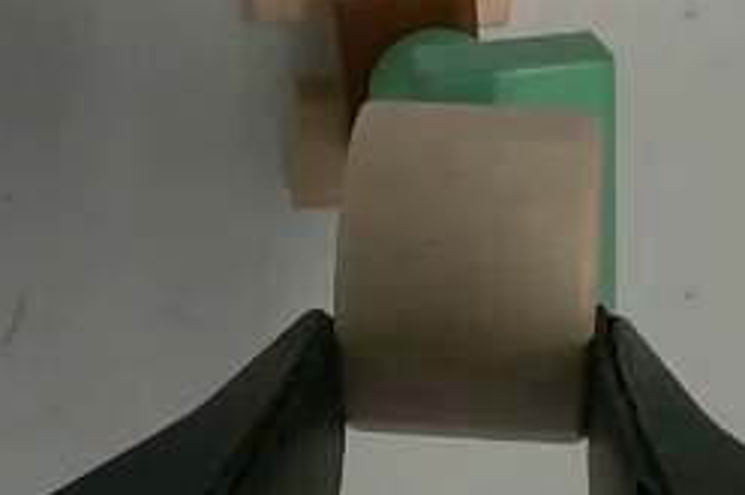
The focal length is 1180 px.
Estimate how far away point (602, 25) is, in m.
0.300
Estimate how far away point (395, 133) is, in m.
0.143
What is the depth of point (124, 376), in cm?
31.4
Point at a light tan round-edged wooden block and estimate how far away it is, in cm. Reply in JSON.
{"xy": [467, 235], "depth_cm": 14.0}
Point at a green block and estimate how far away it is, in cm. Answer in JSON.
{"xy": [548, 70], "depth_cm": 17.7}
